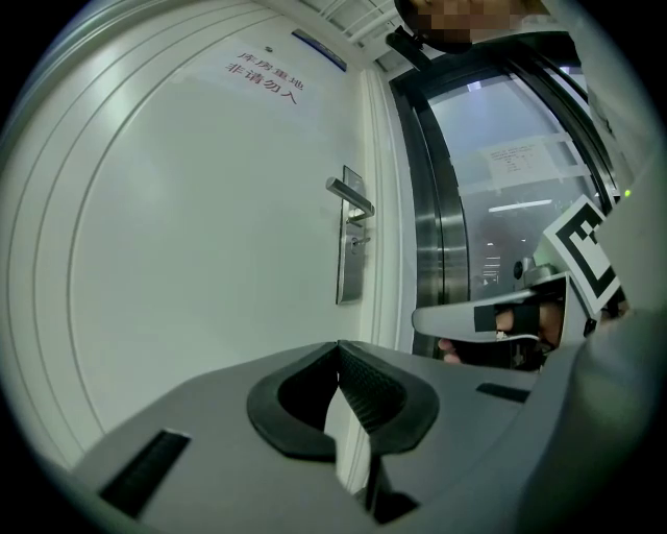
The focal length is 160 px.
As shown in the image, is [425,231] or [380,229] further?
[425,231]

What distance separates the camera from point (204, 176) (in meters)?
0.165

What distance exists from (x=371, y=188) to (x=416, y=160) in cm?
48.4

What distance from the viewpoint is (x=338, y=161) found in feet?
1.114

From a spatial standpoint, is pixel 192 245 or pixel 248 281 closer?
pixel 192 245

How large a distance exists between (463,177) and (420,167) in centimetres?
20.4

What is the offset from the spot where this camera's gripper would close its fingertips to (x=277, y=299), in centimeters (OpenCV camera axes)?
(-9.5, 0.0, 12.5)

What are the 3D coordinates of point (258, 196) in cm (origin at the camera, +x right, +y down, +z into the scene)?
(-11.5, -10.8, 22.0)

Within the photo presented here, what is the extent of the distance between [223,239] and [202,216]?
4.2 centimetres

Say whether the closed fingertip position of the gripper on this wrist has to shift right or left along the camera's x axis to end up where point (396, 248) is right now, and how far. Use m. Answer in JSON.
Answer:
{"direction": "right", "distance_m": 0.160}

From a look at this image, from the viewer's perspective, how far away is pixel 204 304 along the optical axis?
16.6cm

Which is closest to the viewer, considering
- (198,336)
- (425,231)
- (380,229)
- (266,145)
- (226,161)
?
(198,336)

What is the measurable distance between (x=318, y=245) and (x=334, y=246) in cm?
3.9

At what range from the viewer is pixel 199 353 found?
0.491 feet

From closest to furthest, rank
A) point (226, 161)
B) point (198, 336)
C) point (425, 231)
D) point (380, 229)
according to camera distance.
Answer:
1. point (198, 336)
2. point (226, 161)
3. point (380, 229)
4. point (425, 231)

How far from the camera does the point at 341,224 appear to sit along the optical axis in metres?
0.336

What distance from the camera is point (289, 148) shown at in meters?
0.254

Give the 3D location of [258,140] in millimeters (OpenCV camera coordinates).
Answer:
(-129, -217, 215)

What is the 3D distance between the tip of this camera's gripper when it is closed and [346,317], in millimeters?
229

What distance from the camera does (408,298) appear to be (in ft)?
1.441

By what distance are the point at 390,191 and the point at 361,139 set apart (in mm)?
199

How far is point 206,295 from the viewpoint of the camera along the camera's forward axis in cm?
16.8

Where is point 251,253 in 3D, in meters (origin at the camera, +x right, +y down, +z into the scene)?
(-0.118, -0.017, 0.212)

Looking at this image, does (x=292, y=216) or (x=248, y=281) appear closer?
(x=248, y=281)

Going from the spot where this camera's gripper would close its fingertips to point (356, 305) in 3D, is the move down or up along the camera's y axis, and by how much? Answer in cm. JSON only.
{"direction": "down", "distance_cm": 3.7}

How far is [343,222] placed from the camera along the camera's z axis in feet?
1.094

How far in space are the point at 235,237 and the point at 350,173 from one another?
0.310m
